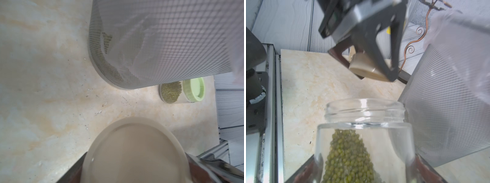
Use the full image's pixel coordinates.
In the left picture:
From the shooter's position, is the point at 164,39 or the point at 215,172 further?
the point at 164,39

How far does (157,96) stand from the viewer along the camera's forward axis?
0.326 meters

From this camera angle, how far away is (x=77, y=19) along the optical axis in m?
0.248

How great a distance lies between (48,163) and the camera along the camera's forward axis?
0.624 ft

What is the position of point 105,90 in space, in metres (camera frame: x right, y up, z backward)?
(-0.038, 0.000, -0.253)

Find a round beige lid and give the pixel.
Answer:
(134, 150)

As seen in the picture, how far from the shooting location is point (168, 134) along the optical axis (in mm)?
79

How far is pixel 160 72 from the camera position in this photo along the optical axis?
4.81 inches

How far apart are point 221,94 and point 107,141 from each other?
75.4 cm

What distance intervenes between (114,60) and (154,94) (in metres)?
0.202

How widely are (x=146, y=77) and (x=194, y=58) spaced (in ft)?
0.244

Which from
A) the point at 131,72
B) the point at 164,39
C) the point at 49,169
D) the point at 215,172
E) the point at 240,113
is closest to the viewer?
the point at 215,172

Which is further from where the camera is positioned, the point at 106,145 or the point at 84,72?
the point at 84,72

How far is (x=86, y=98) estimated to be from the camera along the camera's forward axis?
23.3cm

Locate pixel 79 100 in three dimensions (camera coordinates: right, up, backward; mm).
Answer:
(-87, -19, -226)

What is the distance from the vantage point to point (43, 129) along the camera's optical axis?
194 mm

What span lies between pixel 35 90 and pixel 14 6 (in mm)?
137

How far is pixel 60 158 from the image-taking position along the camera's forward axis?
0.652ft
